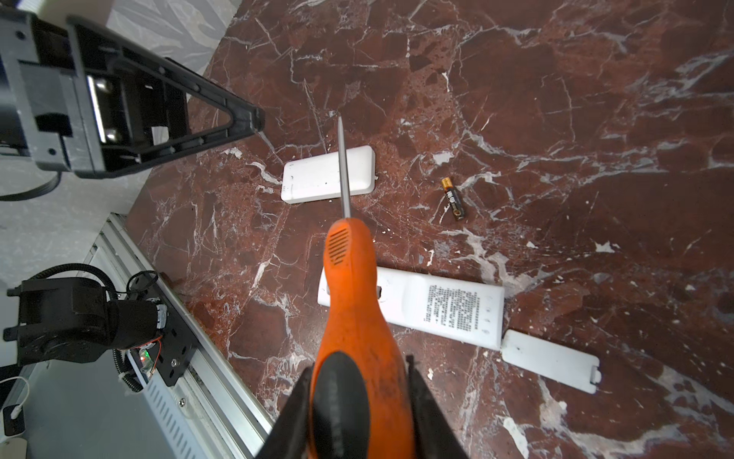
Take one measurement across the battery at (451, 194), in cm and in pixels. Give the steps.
Physical size ≈ 4.4 cm
Opposite edges: (445, 177), (461, 219)
Size in pixels = √((461 - 445)² + (219 - 177)²) = 45 px
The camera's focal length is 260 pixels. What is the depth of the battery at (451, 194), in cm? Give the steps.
Depth = focal length · physical size / size in pixels = 260 · 4.4 / 45 = 25.4 cm
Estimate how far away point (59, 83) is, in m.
0.12
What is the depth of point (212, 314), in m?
0.37
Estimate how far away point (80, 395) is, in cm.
46.0
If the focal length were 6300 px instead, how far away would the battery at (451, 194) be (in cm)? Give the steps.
Depth = focal length · physical size / size in pixels = 6300 · 4.4 / 45 = 616.0 cm
